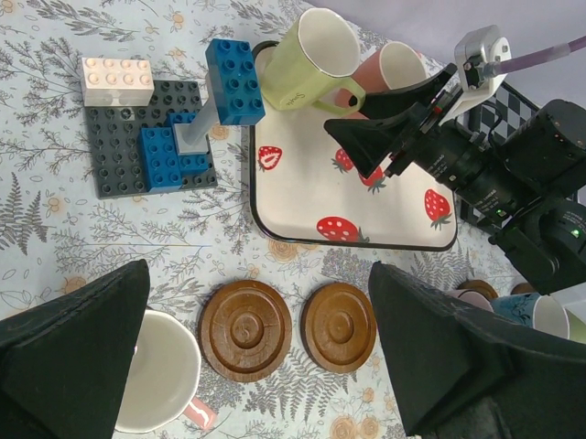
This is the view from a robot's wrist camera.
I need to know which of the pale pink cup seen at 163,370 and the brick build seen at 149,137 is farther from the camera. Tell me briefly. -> The brick build, it's more distant.
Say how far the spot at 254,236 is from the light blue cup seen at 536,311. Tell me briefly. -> About 398 mm, straight-line.
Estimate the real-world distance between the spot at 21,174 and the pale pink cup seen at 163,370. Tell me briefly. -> Somewhere around 231 mm.
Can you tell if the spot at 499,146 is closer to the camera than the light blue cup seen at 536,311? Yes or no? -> yes
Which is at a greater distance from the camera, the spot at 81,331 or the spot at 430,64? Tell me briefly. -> The spot at 430,64.
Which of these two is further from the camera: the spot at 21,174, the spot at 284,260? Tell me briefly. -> It would be the spot at 284,260.
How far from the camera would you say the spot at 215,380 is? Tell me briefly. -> The spot at 215,380 sits about 410 mm away.
